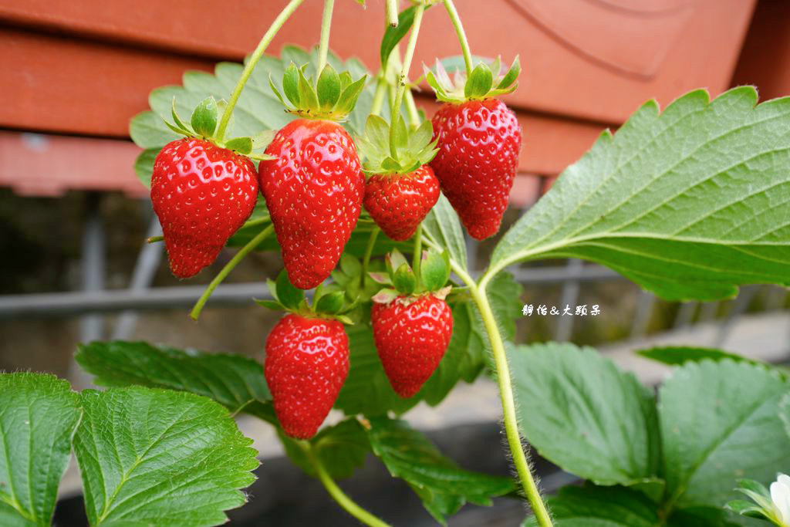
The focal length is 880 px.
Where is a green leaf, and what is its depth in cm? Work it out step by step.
Location: (181, 373)
Edges: (76, 352), (271, 396)
Span in the image = √((271 − 76)² + (396 − 352)²) = 200 px
Real span ≈ 7.2 cm
Depth = focal length × real span / span in the image = 880 × 7.2 / 200 = 31.7 cm
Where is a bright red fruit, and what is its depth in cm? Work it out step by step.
Location: (312, 197)
Edges: (312, 287), (314, 121)
Span in the image = √((314 − 312)² + (287 − 121)²) = 166 px
Real span ≈ 4.5 cm
Depth = focal length × real span / span in the image = 880 × 4.5 / 166 = 23.9 cm
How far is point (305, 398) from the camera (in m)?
0.28
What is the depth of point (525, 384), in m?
0.37
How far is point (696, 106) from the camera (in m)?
0.31
